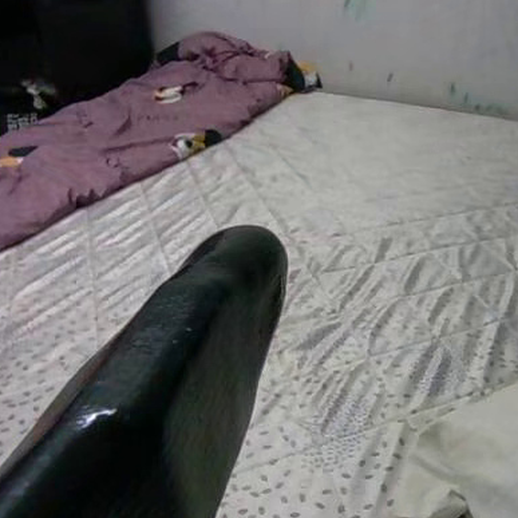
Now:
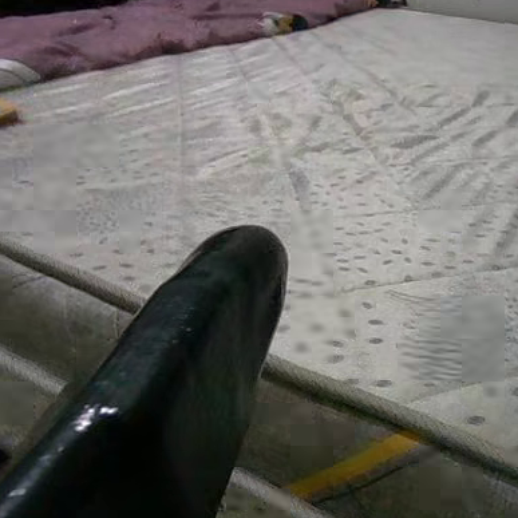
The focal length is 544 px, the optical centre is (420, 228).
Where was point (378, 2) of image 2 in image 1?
[292, 89]
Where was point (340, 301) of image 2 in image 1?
out of view
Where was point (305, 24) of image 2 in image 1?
[219, 137]
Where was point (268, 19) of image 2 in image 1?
[180, 141]
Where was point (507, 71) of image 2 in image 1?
[412, 195]
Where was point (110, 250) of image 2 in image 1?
out of view
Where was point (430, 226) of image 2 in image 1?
[324, 469]
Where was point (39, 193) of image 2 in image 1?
out of view
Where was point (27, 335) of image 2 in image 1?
out of view
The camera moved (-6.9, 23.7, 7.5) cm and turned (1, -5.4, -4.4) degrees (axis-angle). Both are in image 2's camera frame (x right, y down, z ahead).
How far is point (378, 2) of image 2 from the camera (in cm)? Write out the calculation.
Match in image 1: (292, 89)
Lens distortion: small
Without the rotation = (292, 89) rotated by (-1, 5.4, 4.4) degrees = (356, 94)
Disparity in y = 94 - 2 = 92 px
Pixels from centre = 94 - 228 = -134 px
Depth = (focal length × move down - pixels from centre × move ahead) / disparity = (544 × 23.7 - (-134) × 7.5) / 92 = (12892.8 - (-1005)) / 92 = 13897.8 / 92 = 151.1 cm
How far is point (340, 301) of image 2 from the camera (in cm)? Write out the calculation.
Match in image 1: out of view, so can't triangulate
Depth ≈ 35.6 cm
